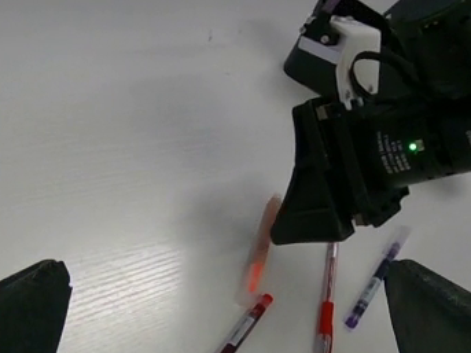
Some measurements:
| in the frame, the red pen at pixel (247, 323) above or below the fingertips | below |
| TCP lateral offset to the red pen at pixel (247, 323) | 0.007 meters to the right |
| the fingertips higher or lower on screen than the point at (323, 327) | higher |
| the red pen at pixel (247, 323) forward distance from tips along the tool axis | 0.119 meters |
